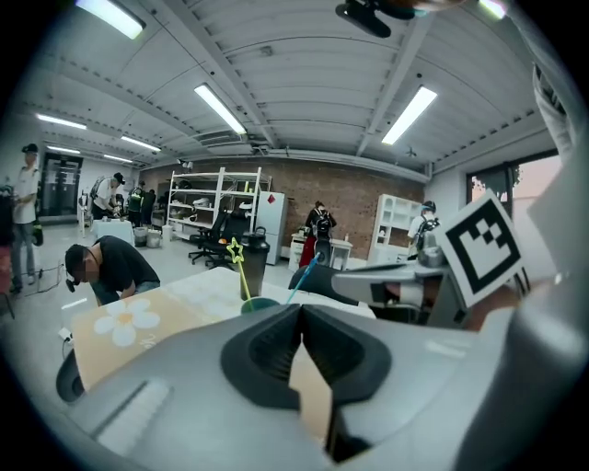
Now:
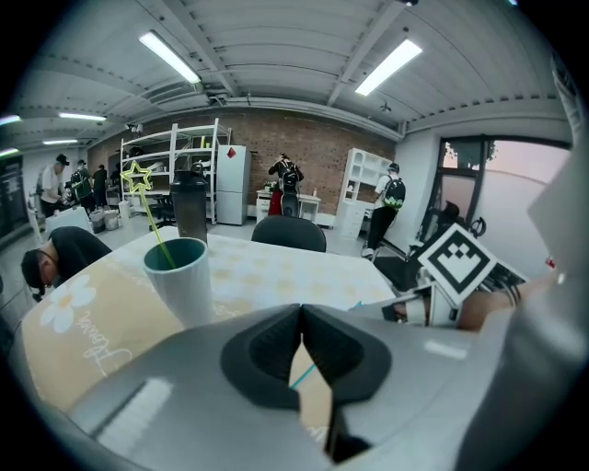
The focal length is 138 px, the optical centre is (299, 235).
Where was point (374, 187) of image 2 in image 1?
[405, 231]
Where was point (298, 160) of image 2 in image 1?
[331, 207]
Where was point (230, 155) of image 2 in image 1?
[270, 201]
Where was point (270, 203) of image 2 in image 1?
[303, 247]
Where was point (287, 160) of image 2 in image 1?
[321, 208]
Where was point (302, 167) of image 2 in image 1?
[335, 214]
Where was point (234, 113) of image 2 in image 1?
[274, 163]
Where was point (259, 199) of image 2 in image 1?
[293, 242]
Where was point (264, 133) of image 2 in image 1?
[300, 182]
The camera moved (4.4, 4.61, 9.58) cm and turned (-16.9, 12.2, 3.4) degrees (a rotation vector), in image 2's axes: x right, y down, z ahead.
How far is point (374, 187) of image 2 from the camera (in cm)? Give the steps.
Same point in image 1: (405, 231)
Lens distortion: too large to triangulate
Depth by eye ≈ 294.6 cm
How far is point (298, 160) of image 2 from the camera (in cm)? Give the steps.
Same point in image 1: (331, 207)
Lens distortion: small
Without the rotation = (331, 207) rotated by (16.9, -12.2, -3.4) degrees = (300, 161)
Disparity in x = 300 − 298 = 2 px, too small to triangulate
Depth by eye ≈ 274.9 cm
